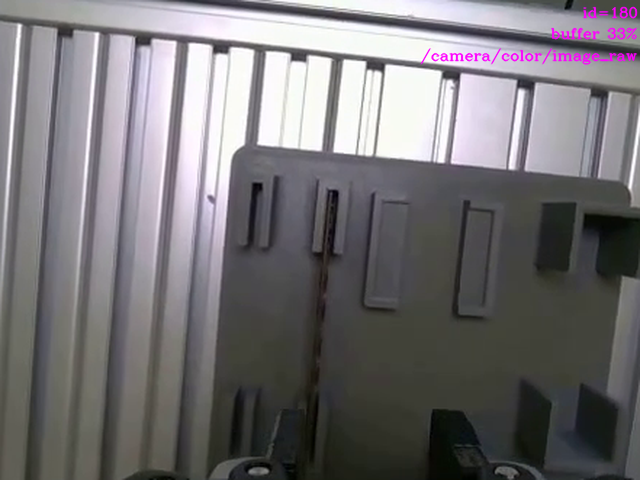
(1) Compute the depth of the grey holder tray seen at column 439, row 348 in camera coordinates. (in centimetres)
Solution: 29.5
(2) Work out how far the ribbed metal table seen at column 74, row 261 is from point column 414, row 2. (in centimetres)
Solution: 22.0
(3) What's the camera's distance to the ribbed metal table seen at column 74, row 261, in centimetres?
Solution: 29.7
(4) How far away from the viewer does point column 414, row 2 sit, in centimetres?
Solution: 29.4
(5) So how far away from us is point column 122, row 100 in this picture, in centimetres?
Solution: 29.4
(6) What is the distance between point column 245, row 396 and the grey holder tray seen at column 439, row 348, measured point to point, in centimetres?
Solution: 10.1
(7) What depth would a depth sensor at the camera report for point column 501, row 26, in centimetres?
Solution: 29.5
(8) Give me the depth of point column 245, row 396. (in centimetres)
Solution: 28.2
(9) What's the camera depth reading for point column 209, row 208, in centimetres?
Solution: 29.8
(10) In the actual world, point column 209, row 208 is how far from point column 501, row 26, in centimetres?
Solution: 17.7
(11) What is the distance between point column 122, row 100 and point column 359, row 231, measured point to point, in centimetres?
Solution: 13.8
